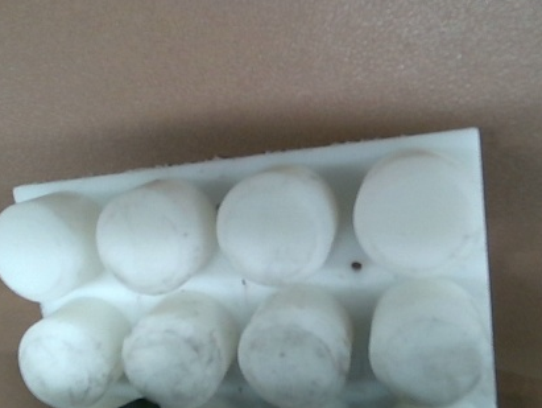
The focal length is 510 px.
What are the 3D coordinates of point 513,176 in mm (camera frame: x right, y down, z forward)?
(60, -7, 124)

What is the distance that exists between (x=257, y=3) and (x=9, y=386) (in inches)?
5.80

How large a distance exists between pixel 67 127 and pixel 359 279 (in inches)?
3.65

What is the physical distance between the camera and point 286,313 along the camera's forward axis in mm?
120

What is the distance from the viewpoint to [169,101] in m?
0.139

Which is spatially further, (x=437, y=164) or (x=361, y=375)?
(x=361, y=375)

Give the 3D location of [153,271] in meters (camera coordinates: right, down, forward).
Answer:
(-0.029, 0.016, 0.125)

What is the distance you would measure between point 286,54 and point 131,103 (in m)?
0.046

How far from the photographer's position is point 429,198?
107 millimetres

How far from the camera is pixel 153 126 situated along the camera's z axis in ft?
0.465

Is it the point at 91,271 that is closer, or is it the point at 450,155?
the point at 450,155

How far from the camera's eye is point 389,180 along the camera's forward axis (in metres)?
0.110

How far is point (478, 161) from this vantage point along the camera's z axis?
0.112 metres

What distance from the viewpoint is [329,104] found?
0.428 ft

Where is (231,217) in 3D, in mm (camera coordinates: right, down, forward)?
(-9, 3, 118)

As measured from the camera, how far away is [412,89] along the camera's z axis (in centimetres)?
12.5

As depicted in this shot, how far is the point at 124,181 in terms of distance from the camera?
137mm

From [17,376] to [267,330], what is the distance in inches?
4.01

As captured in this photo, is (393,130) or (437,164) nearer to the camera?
(437,164)

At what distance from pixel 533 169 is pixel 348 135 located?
0.149 ft

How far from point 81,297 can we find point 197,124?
0.191ft
